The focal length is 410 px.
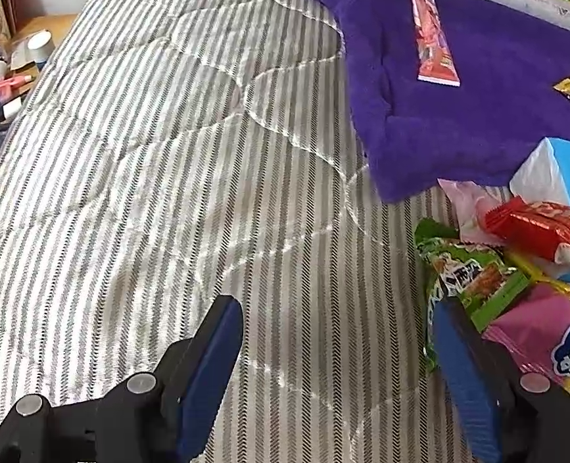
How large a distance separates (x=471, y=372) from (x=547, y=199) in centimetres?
19.5

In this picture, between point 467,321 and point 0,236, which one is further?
point 0,236

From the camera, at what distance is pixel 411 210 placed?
250 millimetres

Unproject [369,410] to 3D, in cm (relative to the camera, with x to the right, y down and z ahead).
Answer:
(4.2, 9.4, 19.4)

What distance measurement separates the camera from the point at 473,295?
0.176 meters

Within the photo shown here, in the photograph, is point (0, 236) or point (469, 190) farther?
point (469, 190)

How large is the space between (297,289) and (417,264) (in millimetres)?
75

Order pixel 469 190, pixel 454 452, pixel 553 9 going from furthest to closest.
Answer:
pixel 553 9, pixel 469 190, pixel 454 452

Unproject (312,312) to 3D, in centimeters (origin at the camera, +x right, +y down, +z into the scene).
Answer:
(1.4, 4.3, 21.5)

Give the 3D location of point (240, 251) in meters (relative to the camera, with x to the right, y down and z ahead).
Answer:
(-0.025, 0.011, 0.228)

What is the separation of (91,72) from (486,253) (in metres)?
0.303

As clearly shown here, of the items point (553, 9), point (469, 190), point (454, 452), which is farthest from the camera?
point (553, 9)

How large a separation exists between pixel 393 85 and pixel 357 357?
8.07 inches

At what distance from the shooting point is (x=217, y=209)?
237 mm

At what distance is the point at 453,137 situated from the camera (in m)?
0.233

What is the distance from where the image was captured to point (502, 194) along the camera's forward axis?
264 mm

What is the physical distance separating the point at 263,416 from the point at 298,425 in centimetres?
1.8

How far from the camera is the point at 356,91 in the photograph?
0.776ft

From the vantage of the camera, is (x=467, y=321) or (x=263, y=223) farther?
(x=263, y=223)

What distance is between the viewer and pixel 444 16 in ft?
1.118

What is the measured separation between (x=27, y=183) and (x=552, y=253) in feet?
1.038

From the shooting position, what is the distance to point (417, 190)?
0.816ft

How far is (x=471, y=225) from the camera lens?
204 mm
